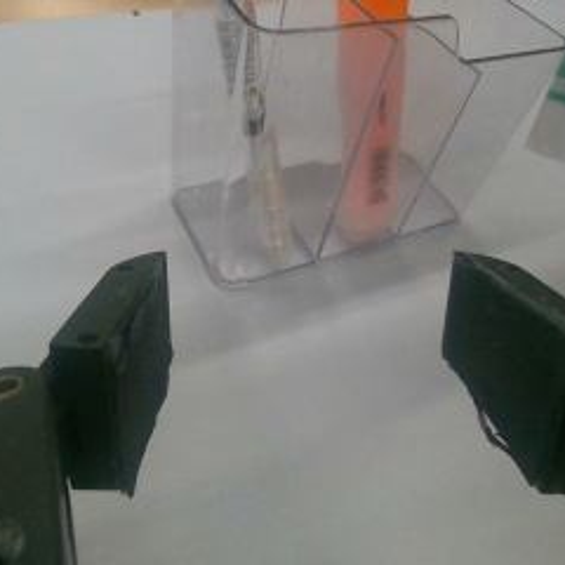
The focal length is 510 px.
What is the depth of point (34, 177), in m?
0.223
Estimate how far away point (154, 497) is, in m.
0.148
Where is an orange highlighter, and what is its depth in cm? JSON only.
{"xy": [368, 50], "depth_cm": 13.4}
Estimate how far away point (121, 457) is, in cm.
7.3
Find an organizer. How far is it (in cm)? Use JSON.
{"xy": [349, 114], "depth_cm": 15.0}
